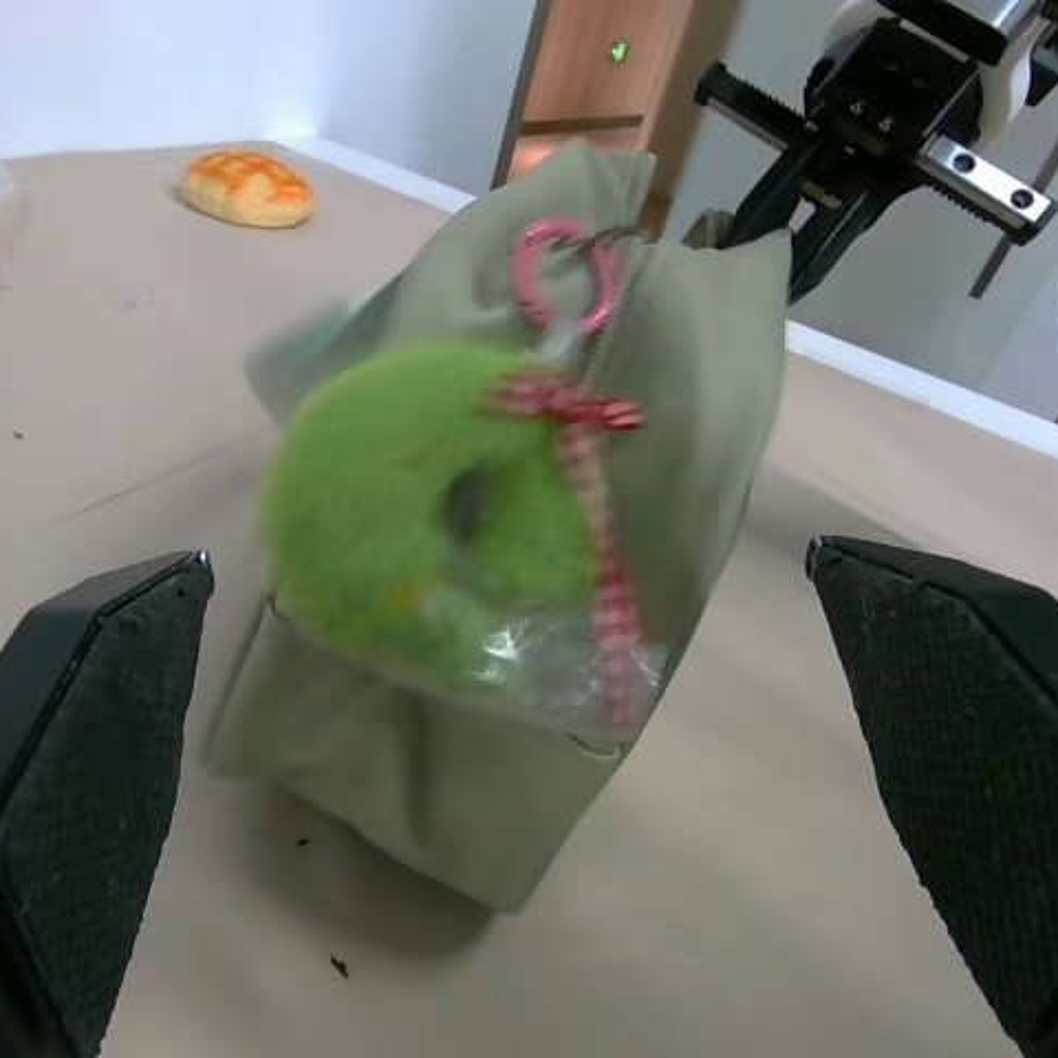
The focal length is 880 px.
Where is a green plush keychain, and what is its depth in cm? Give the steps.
Position in the image: (415, 508)
Edges: (265, 504), (601, 472)
Apparent span = sqrt((601 - 265)^2 + (504 - 472)^2) = 338 px
Actual span: about 5.6 cm
Depth = focal length * actual span / apparent span = 880 * 5.6 / 338 = 14.6 cm
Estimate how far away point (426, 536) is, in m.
0.141
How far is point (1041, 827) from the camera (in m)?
0.065
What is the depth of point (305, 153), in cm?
84.2
